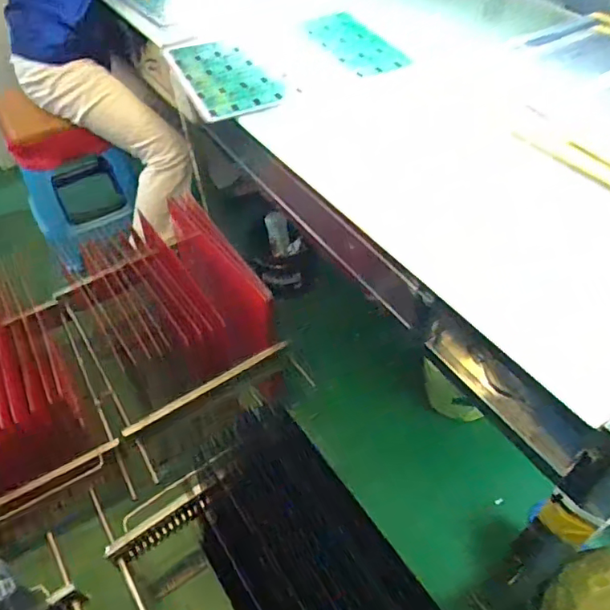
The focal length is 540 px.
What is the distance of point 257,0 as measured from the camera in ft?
4.01

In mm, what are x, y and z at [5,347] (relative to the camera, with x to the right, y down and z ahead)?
(-599, 84, 1070)

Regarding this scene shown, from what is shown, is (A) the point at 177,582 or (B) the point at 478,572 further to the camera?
(A) the point at 177,582

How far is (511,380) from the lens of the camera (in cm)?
63.1

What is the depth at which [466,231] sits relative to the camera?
541mm

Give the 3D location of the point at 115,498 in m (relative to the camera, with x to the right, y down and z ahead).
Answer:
(-0.395, 0.404, 1.120)

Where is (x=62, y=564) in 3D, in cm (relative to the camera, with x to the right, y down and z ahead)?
(-45.0, 48.1, 99.2)

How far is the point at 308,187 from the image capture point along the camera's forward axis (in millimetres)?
821

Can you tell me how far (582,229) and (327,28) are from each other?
0.91m

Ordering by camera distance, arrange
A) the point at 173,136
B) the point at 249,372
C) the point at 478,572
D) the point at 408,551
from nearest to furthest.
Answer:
the point at 478,572, the point at 408,551, the point at 249,372, the point at 173,136

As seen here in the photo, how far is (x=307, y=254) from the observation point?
4.933ft

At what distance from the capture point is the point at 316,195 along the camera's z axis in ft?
2.70

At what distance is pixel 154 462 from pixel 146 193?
748mm

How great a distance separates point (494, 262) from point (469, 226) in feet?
0.17

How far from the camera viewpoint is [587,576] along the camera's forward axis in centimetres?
75.1

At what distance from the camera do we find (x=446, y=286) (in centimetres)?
62.1

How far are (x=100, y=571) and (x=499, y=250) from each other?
1.01 metres

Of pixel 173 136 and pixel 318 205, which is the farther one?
pixel 173 136

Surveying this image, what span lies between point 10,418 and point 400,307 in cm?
72.9

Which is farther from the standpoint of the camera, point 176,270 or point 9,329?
point 176,270

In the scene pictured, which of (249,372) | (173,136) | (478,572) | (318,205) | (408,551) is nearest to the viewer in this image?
(318,205)

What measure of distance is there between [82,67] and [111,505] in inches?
40.60

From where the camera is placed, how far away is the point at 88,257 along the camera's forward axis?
1.33 metres
